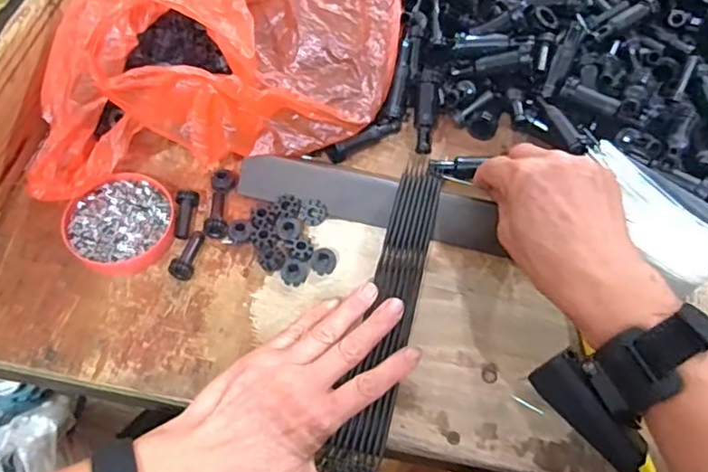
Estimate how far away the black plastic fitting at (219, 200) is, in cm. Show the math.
Edge pixels: (225, 169), (213, 239)
Physical size ~ 5.6 cm
Size in pixels = sqrt((225 - 213)**2 + (239 - 169)**2) = 71 px
Focal length ~ 560 px
Depth = focal length * physical size / size in pixels = 560 * 5.6 / 71 = 44.2 cm
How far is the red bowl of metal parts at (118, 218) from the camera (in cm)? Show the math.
Edge pixels: (60, 224), (174, 224)
Physical size ~ 8.6 cm
Size in pixels = 174 - 60 = 114 px
Depth = focal length * physical size / size in pixels = 560 * 8.6 / 114 = 42.2 cm
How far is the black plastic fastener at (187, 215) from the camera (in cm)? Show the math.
Edge pixels: (187, 190), (186, 241)
Physical size ~ 4.0 cm
Size in pixels = sqrt((187 - 186)**2 + (241 - 190)**2) = 51 px
Depth = focal length * physical size / size in pixels = 560 * 4.0 / 51 = 43.9 cm
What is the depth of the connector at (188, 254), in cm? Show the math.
Edge pixels: (202, 230), (177, 280)
Physical size ~ 4.1 cm
Size in pixels = sqrt((202 - 177)**2 + (280 - 230)**2) = 56 px
Depth = focal length * physical size / size in pixels = 560 * 4.1 / 56 = 41.0 cm
